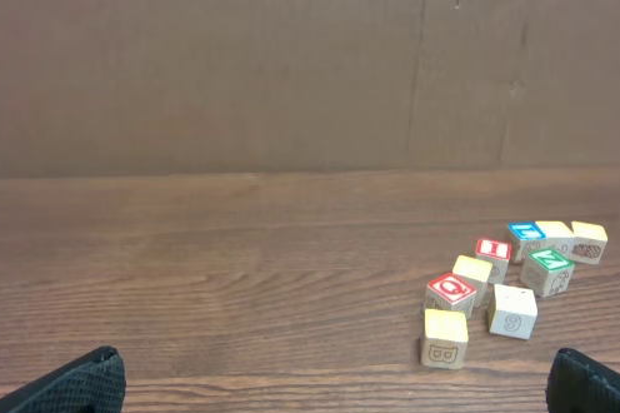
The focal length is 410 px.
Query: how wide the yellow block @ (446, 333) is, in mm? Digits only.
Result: 30
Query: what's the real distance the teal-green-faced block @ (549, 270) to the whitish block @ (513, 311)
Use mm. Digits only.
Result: 71
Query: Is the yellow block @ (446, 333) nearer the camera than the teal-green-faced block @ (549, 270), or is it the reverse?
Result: yellow block
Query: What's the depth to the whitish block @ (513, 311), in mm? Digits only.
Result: 313
